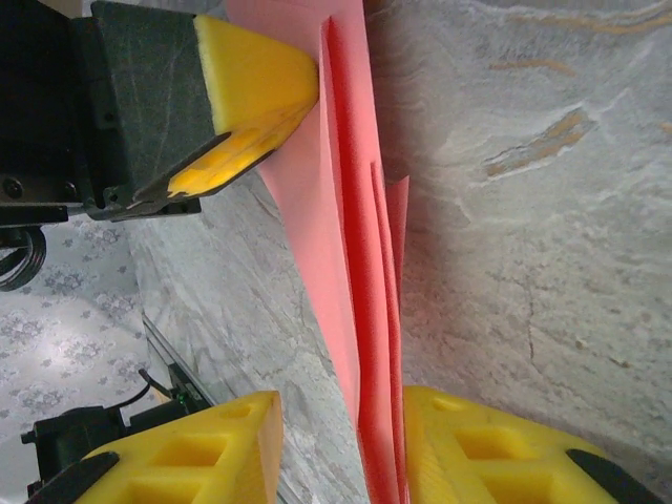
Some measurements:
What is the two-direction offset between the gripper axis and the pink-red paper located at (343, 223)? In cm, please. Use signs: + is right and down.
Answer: 0.1, -3.1
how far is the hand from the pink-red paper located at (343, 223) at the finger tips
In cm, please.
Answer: 4.8
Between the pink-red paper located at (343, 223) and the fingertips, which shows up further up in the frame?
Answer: the pink-red paper located at (343, 223)
